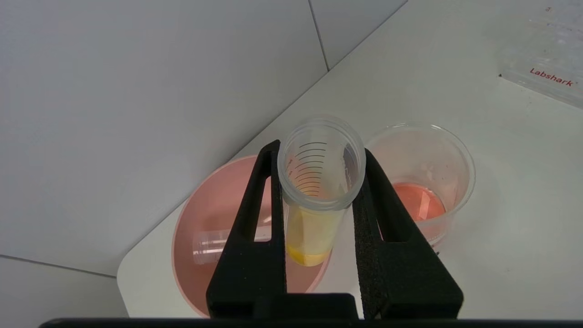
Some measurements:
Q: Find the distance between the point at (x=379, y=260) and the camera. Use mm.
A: The camera is separated from the point at (x=379, y=260) by 72 mm.
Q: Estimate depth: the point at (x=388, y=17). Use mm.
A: The estimated depth of the point at (x=388, y=17) from the camera is 427 mm.
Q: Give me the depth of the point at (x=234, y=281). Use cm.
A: From the lens, the point at (x=234, y=281) is about 7 cm away.
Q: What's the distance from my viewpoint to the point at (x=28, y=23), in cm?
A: The distance from the camera to the point at (x=28, y=23) is 19 cm.
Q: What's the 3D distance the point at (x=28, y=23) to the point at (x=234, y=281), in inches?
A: The point at (x=28, y=23) and the point at (x=234, y=281) are 9 in apart.
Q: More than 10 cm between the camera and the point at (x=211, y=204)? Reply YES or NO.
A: YES
